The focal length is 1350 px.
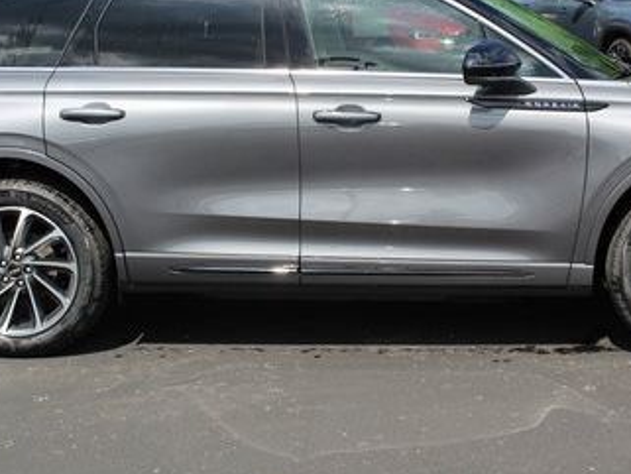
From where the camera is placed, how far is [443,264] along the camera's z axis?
5.54m

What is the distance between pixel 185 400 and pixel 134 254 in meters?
0.80

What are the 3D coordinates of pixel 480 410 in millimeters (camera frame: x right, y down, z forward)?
(610, 638, 4981)

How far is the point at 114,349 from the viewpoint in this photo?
590 centimetres

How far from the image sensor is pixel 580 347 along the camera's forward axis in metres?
5.74

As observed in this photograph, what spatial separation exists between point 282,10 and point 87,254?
1313mm

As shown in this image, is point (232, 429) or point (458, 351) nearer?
point (232, 429)

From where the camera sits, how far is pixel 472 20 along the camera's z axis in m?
5.59

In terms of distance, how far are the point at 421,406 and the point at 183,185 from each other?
1.38m

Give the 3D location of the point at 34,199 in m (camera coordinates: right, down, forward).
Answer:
(-1.18, -0.16, 5.71)

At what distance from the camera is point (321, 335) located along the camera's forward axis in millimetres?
6029

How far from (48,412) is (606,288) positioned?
231 centimetres

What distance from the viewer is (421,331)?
6062 mm

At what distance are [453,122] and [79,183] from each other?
1.57 metres

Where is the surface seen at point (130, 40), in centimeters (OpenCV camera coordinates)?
(-79, -84, 576)

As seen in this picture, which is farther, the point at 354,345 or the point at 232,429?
the point at 354,345

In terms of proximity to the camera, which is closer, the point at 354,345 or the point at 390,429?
the point at 390,429

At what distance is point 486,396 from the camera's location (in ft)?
16.8

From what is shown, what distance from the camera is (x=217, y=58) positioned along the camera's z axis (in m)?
5.67

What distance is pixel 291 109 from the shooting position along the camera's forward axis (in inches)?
217

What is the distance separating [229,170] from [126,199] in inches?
17.7
